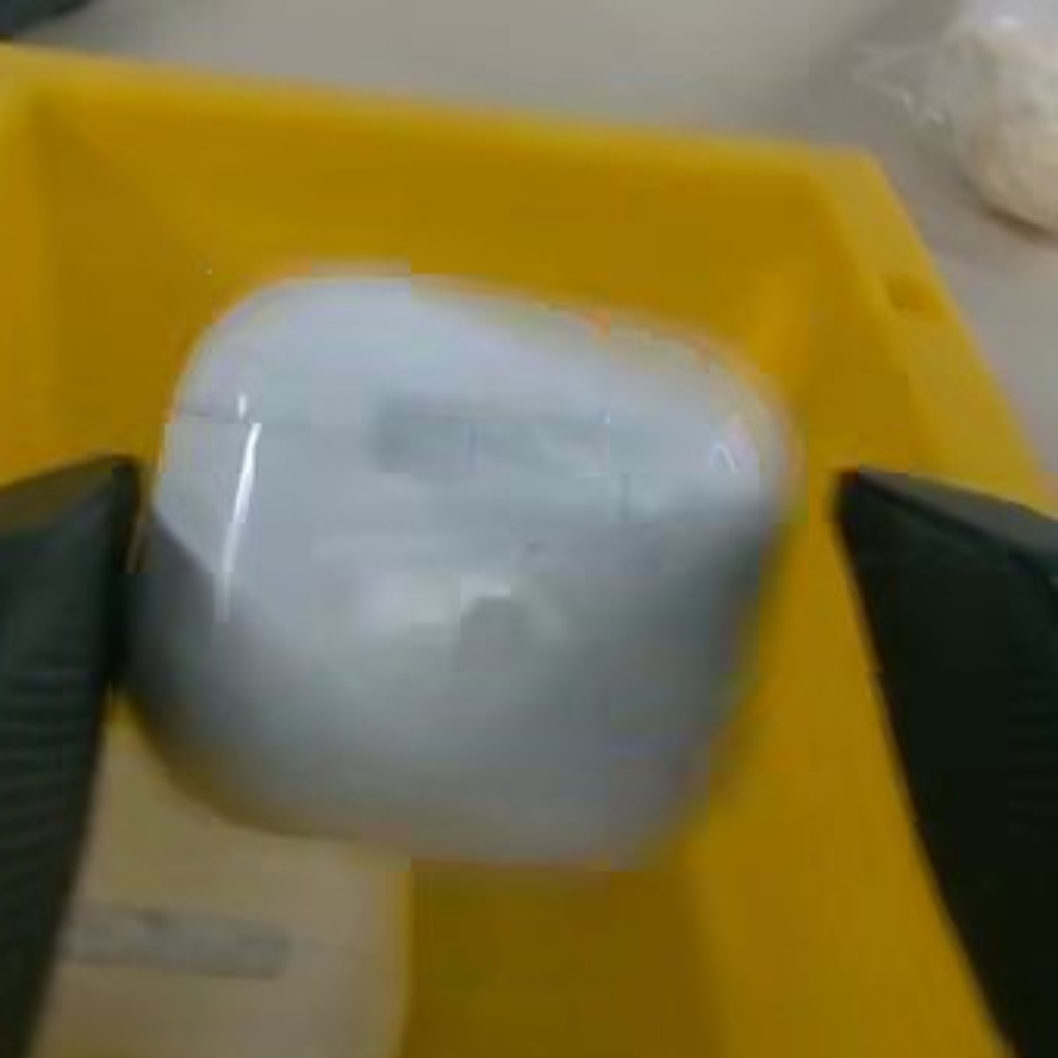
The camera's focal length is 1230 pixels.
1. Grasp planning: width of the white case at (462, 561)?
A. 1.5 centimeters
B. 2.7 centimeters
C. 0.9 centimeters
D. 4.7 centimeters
D. 4.7 centimeters
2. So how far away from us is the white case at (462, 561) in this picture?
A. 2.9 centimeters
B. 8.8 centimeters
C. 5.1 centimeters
B. 8.8 centimeters
